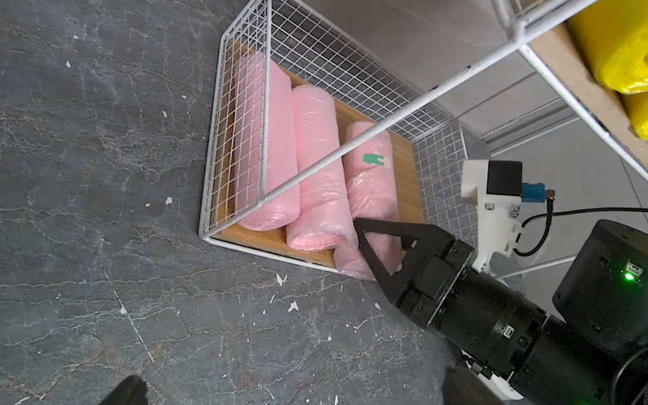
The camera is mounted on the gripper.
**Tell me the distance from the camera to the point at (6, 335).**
about 0.196 metres

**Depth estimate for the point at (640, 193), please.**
about 0.654 metres

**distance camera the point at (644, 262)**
about 0.232 metres

